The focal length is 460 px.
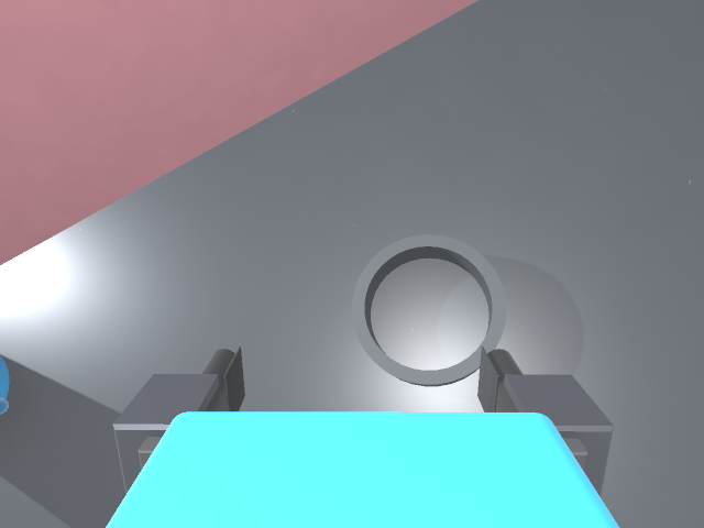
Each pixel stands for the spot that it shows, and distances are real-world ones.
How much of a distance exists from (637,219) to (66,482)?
0.415 metres

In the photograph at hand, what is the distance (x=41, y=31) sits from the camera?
535 millimetres

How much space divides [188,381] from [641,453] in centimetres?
24.9

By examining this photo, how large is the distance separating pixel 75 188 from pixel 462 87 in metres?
0.678

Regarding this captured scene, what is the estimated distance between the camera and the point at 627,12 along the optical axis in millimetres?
337

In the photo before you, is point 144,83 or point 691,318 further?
point 144,83

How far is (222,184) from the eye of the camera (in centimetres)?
36.3

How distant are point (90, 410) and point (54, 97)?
0.477 m

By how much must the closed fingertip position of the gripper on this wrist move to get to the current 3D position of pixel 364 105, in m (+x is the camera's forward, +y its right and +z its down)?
(0.193, 0.007, -0.162)

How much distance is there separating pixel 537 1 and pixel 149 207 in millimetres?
343

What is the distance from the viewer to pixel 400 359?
296 millimetres

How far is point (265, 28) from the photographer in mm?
663

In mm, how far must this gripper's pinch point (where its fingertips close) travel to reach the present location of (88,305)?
278

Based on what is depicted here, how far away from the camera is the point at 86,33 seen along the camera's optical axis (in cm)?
55.9

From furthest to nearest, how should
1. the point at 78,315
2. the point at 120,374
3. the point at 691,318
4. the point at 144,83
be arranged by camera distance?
1. the point at 144,83
2. the point at 78,315
3. the point at 120,374
4. the point at 691,318

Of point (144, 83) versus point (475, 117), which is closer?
point (475, 117)

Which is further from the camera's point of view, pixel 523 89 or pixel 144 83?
pixel 144 83

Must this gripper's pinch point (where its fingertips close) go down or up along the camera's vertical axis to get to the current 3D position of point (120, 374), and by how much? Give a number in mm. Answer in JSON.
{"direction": "down", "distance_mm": 41}

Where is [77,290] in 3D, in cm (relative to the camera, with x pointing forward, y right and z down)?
(36.0, -21.3, 2.1)

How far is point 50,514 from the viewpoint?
0.311 metres

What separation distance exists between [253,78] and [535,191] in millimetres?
559

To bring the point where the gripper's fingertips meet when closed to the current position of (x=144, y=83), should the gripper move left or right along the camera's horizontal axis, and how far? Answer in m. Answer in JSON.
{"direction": "left", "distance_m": 0.295}

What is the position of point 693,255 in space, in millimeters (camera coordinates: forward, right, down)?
(280, 206, -5)

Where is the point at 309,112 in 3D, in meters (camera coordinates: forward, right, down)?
(0.367, -0.034, -0.120)

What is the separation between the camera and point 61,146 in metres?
0.679

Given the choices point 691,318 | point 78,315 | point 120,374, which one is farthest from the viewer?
point 78,315

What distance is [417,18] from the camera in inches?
30.51
